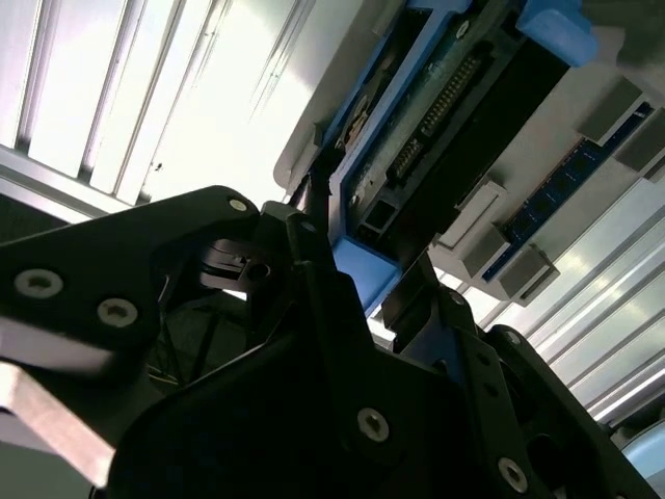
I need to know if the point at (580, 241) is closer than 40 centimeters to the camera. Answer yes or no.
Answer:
yes
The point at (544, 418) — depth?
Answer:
roughly 9.6 centimeters
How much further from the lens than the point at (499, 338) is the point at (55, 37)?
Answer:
roughly 11.8 centimeters
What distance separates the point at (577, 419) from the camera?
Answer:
roughly 9.3 centimeters
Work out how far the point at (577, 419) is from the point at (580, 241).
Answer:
roughly 24.9 centimeters
